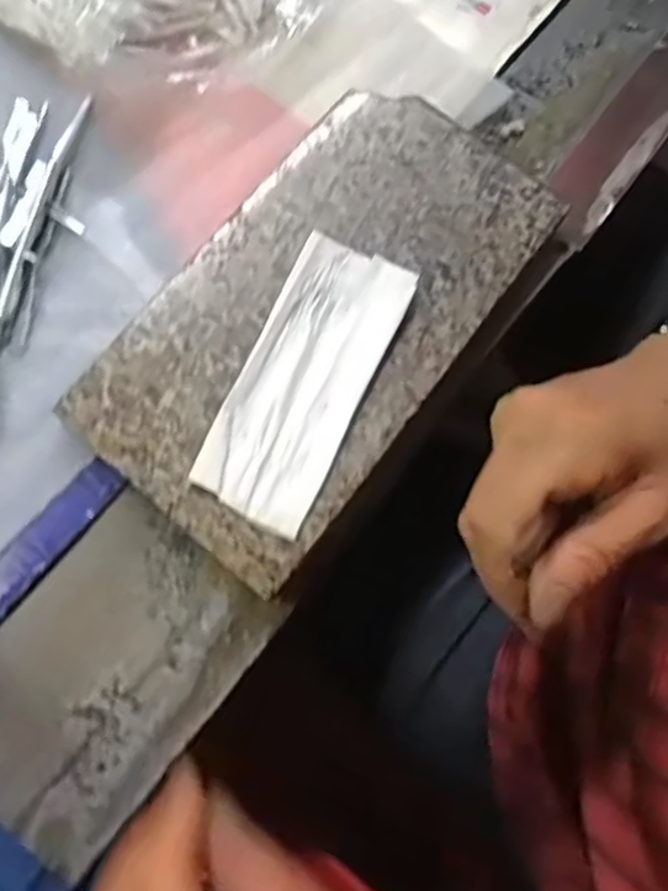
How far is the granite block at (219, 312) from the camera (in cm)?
37.7
